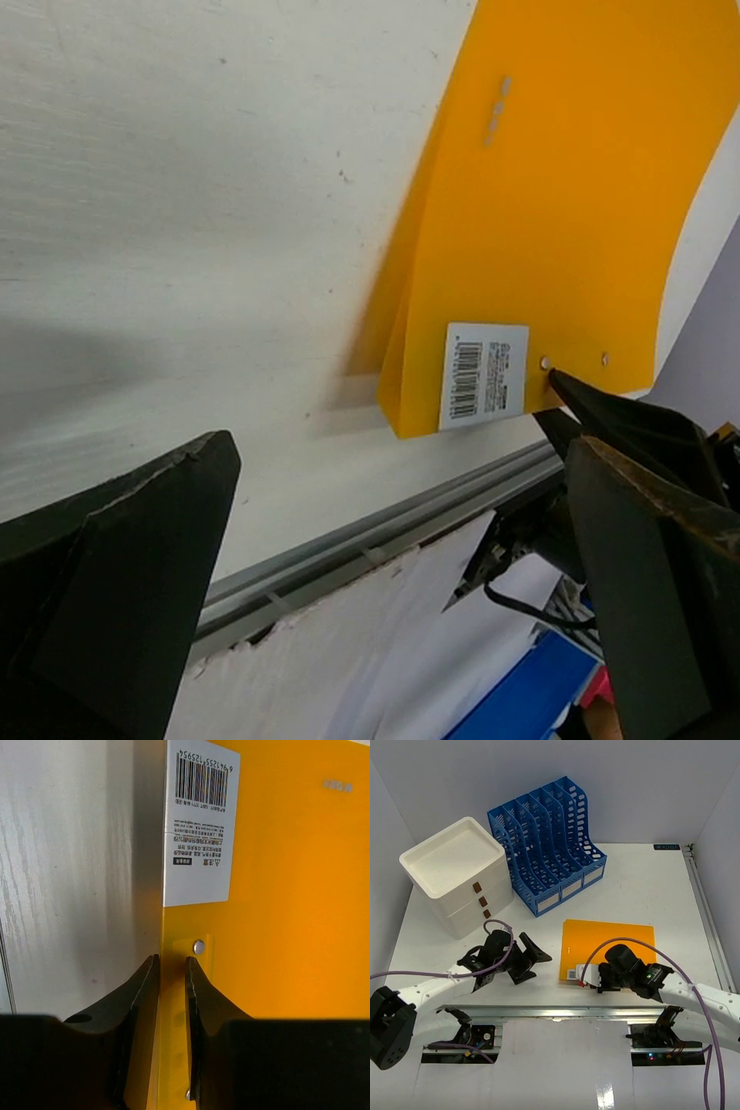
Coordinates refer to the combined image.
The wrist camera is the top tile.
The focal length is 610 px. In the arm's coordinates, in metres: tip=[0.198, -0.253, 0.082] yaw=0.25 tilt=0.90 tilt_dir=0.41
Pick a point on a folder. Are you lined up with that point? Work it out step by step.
Folder: pixel (571, 201)
Spot straight below the gripper: (233, 339)
Offset right in the image ≈ 0.187 m
Offset up in the image ≈ -0.027 m, after correcting for the viewing angle (in raw pixels, the point is above the landing spot)
Image right, in the arm's axes = (cos(yaw), sin(yaw)) = (cos(0.25), sin(0.25)) = (0.969, 0.247)
Image up, in the arm's axes = (-sin(yaw), cos(yaw)) = (-0.247, 0.969)
Move = offset right · image right + offset up · image up = 0.187 · (0.969, 0.247) + (-0.027) · (-0.247, 0.969) = (0.188, 0.020) m
New position = tip + move = (0.198, -0.253) + (0.188, 0.020) = (0.386, -0.233) m
Length of the move = √(0.188² + 0.020²) = 0.189 m
Lined up (within 0.02 m)? 0.189 ≥ 0.02, so no
